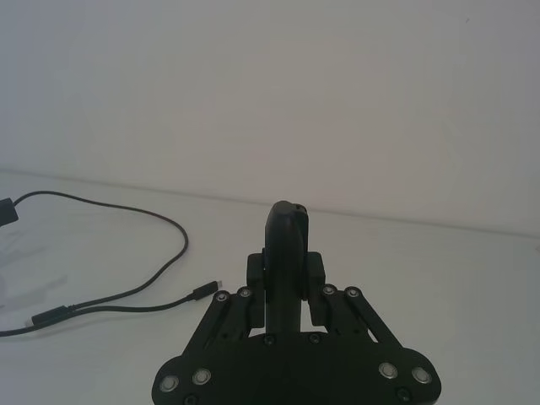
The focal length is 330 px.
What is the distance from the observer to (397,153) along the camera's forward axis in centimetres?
49.5

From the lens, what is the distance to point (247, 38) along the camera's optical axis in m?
0.454

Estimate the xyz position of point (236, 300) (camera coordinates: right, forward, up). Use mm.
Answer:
(-15, 143, -43)

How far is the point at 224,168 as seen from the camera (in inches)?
22.05

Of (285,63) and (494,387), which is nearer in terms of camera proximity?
(494,387)

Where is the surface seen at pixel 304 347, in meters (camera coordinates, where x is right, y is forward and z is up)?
(0.011, 0.108, -0.047)

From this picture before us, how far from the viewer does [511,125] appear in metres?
0.440

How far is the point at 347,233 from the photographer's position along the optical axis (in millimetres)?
459

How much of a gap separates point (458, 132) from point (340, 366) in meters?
0.458

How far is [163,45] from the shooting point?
0.478 metres

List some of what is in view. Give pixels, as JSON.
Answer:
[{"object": "data cable", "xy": [186, 245]}]

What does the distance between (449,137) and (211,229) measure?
36.1 cm

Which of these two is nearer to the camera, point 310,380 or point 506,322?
point 310,380

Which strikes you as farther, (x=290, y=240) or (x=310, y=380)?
(x=290, y=240)

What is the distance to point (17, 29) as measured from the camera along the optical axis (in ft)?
1.624

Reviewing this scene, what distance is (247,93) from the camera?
0.491 m

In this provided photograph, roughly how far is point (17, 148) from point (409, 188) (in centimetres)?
68.9
